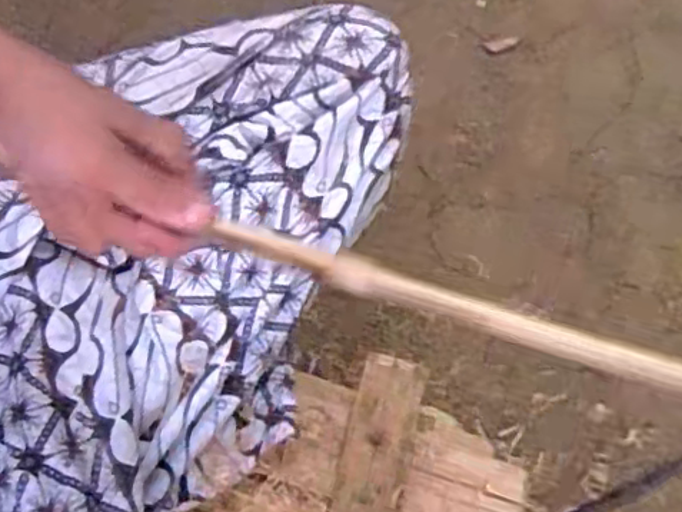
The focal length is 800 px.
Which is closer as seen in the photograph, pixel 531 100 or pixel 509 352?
pixel 509 352

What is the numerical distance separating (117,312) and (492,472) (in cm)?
28.2

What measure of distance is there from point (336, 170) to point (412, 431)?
0.191 meters

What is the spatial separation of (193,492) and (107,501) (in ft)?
0.290

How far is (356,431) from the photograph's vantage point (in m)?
0.570

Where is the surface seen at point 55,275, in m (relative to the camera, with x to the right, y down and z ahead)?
(-0.191, 0.013, 0.519)

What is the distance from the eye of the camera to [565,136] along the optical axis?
1322 mm

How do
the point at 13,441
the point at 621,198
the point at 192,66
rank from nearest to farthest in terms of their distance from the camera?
the point at 13,441 < the point at 192,66 < the point at 621,198

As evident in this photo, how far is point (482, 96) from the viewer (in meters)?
1.329

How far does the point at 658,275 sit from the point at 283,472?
0.845 metres

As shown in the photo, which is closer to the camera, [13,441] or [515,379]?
[13,441]

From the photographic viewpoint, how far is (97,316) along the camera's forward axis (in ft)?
1.720

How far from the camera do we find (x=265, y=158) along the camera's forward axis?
534 millimetres

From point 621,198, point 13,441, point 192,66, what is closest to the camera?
point 13,441

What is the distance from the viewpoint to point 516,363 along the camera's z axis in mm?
1153

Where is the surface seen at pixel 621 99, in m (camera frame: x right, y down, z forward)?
(0.448, -0.254, 1.354)

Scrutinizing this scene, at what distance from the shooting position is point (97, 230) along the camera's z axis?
1.143 feet

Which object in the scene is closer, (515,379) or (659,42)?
(515,379)

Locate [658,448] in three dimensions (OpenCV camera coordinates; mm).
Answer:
(410, 251, 1108)

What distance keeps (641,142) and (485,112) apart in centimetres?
24.6

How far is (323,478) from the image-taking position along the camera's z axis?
22.08 inches

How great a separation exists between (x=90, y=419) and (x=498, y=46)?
1061 millimetres

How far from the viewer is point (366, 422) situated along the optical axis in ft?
1.875
